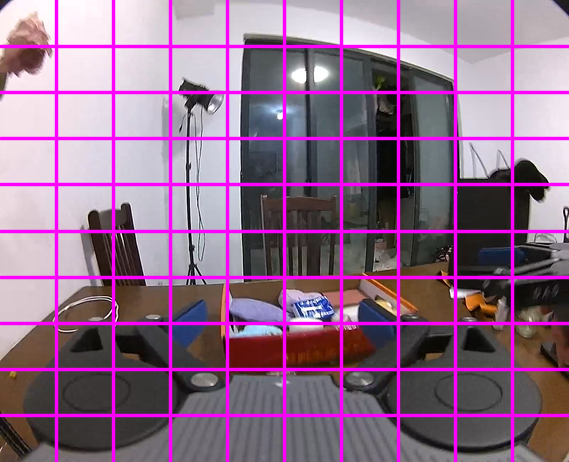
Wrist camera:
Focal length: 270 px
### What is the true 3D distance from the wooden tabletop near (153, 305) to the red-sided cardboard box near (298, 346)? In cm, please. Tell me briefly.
Just about 40 centimeters.

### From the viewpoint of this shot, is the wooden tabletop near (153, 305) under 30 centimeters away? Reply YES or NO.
NO.

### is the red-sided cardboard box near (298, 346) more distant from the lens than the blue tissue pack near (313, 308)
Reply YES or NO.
NO.

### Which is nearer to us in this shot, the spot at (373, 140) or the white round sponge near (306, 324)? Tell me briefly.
It's the white round sponge near (306, 324).

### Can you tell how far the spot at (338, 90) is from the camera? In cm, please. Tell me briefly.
About 204 centimeters.

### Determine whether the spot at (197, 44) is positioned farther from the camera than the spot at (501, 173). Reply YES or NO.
YES.

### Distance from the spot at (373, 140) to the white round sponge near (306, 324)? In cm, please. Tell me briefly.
Roughly 213 centimeters.

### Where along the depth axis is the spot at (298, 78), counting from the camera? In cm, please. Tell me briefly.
I'd say 196 centimeters.

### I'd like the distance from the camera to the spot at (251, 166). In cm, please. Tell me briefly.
Somewhere near 204 centimeters.

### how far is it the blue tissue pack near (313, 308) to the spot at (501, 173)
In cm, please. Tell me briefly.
Looks like 60 centimeters.

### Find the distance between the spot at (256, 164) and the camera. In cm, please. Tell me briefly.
204 centimeters, roughly.

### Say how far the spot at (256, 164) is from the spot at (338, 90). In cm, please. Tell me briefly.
It's about 100 centimeters.

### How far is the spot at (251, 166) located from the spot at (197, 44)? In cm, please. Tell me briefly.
Roughly 115 centimeters.

